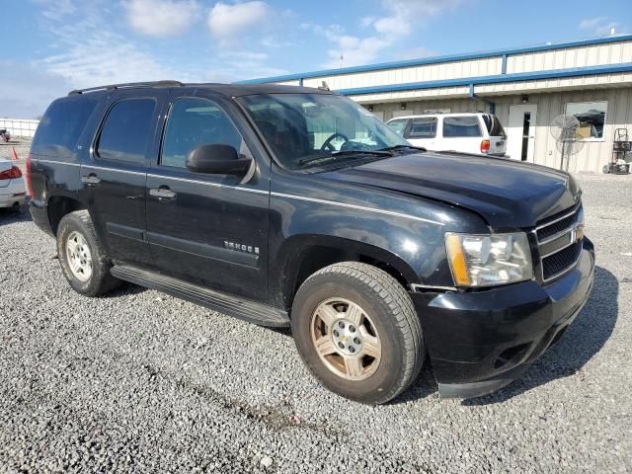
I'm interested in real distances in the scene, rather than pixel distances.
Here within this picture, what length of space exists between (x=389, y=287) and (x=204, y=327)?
2.00 metres

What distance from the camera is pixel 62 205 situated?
5070 mm

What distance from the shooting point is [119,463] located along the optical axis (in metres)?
2.47

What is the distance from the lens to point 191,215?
11.9 feet

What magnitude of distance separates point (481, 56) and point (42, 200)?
1871 cm

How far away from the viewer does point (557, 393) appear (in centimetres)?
304

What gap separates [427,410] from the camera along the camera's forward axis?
9.61 feet

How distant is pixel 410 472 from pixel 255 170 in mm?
1993

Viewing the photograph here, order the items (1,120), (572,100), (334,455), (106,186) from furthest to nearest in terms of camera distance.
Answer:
(1,120) > (572,100) > (106,186) > (334,455)

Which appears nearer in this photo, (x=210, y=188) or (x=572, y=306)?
(x=572, y=306)

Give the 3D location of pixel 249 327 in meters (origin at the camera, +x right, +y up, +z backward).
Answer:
(-0.55, -0.75, -4.16)

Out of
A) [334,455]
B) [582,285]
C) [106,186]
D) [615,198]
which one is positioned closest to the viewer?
[334,455]

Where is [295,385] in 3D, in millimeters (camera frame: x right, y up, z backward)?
(-131, -959, -3225)

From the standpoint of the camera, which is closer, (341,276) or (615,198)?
(341,276)

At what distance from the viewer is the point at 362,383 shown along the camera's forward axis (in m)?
2.94

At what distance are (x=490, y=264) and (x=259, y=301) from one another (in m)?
1.60

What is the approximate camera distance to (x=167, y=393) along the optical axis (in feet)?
10.3

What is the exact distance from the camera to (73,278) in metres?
5.02

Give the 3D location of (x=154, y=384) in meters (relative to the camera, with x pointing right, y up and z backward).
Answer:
(-1.05, -0.96, -3.24)

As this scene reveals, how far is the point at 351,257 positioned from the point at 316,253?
0.22 metres

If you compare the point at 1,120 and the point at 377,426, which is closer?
the point at 377,426

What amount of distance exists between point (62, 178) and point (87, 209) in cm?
47

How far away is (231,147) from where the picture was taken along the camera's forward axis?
3.23 m
